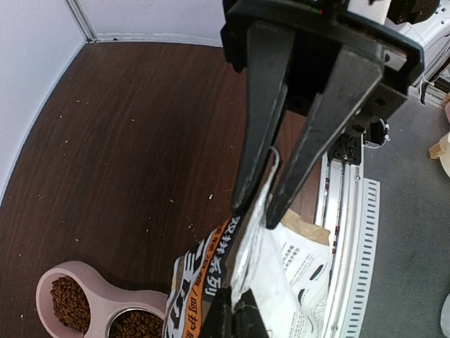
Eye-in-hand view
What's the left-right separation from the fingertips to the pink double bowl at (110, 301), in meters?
left: 0.187 m

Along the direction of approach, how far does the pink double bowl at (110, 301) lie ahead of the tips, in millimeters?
about 125 mm

